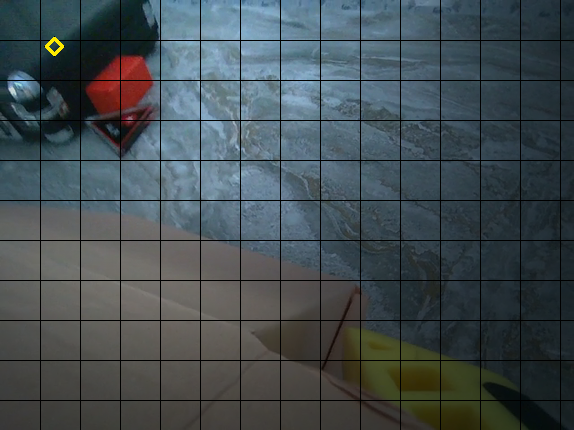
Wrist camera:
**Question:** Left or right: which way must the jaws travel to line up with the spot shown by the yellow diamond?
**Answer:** left

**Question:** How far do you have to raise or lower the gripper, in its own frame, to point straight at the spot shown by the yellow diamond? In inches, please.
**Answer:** up: 3.0

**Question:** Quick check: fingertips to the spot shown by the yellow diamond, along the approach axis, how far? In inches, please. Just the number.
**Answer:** 10.2

